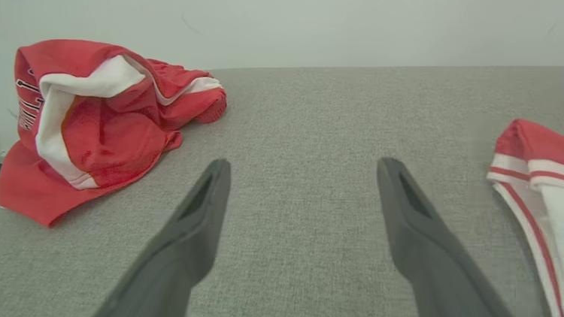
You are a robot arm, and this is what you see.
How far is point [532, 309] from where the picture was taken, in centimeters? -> 17.2
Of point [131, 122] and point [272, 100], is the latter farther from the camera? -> yes
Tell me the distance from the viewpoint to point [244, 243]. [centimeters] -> 23.1
